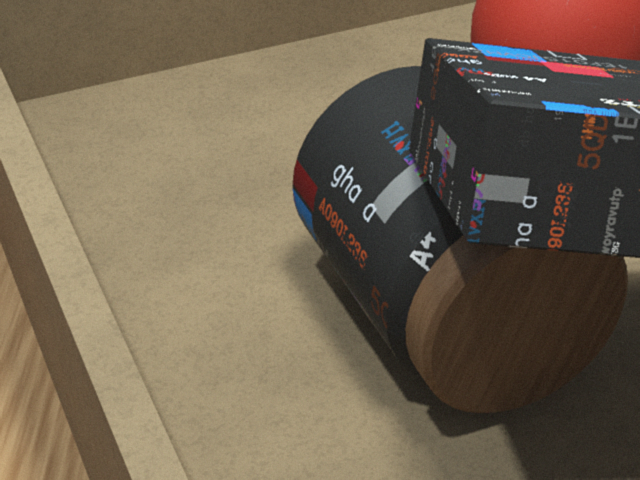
1. Is the surface at (489, 49) nearer the camera than the surface at (170, 160) is? Return a boolean.
True
2. Answer this for the image: the jar located at (437, 280) closer to the camera than the surface at (635, 183)? Return a boolean.
False
3. How long would a straight line from the surface at (170, 160) to the jar located at (437, 280) be in millimeters? Tell me briefly.
Estimated: 191 millimeters.
4. depth check: the surface at (416, 391) vs the surface at (88, 167), which is farther
Tell me briefly.
My answer is the surface at (88, 167).
5. Distance between the surface at (635, 183) and the surface at (88, 167) please
Report lengths in millimeters. Tell me briefly.
Just about 275 millimeters.
6. From the camera, how far is the surface at (406, 155) in millimeters? Tell me briefly.
That's 404 millimeters.
7. Is the surface at (485, 325) less than 200 millimeters out from the lens? Return a boolean.
False
8. Distance between the surface at (406, 155) and the surface at (485, 325) please
Report lengths in millimeters. Tell me briefly.
Looks like 59 millimeters.
